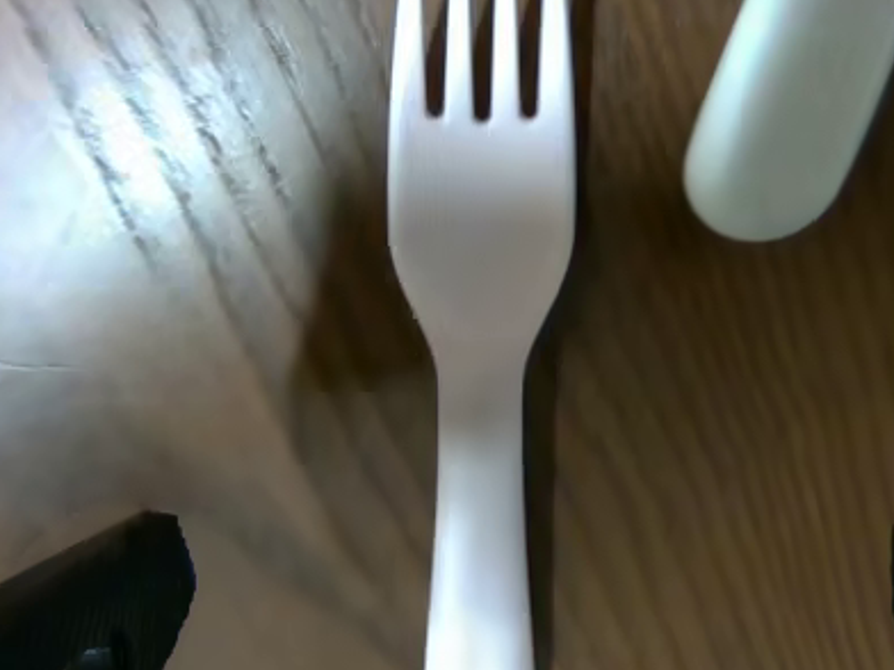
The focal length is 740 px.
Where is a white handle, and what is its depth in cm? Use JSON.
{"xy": [810, 67], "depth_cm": 10.0}
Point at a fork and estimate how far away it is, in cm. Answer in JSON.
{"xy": [475, 244], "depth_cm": 10.6}
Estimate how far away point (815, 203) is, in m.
0.105
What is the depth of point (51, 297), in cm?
10.9
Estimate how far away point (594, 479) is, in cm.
12.7
